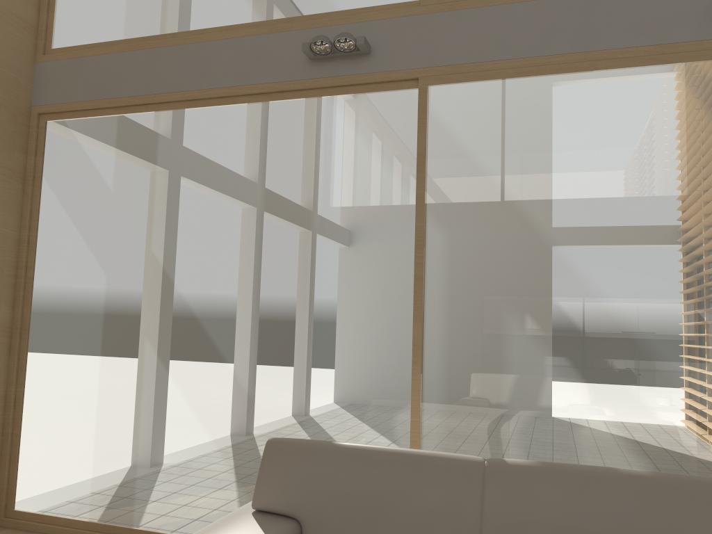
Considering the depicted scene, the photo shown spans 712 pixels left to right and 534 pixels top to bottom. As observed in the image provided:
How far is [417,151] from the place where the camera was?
10.7 feet

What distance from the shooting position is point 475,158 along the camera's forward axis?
3171 mm

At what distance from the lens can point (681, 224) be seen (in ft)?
9.34

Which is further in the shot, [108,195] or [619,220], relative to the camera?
[108,195]

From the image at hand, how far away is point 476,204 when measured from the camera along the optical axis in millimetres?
3145

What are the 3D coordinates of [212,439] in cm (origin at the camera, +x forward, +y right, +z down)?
(349, -81, 97)

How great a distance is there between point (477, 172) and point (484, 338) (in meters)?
0.84

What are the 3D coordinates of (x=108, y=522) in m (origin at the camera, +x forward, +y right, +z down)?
(3.64, -1.46, 1.51)

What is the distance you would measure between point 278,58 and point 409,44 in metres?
0.78

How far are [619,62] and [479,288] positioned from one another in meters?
1.29

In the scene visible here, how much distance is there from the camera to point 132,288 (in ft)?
12.3

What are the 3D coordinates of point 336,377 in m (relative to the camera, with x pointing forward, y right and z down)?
(3.30, -0.11, 0.59)

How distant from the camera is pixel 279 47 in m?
3.58

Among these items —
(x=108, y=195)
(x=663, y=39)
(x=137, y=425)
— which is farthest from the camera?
(x=108, y=195)

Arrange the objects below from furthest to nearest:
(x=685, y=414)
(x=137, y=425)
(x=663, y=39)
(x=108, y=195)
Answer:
1. (x=108, y=195)
2. (x=137, y=425)
3. (x=663, y=39)
4. (x=685, y=414)

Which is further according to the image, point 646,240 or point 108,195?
point 108,195

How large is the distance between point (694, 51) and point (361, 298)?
6.57 feet

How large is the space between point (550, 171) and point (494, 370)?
1020 mm

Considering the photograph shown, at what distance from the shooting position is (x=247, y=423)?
343cm

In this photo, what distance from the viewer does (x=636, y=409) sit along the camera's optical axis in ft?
9.26

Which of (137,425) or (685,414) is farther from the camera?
(137,425)

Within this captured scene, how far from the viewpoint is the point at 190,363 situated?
11.7ft

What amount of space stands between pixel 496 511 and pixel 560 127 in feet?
6.13
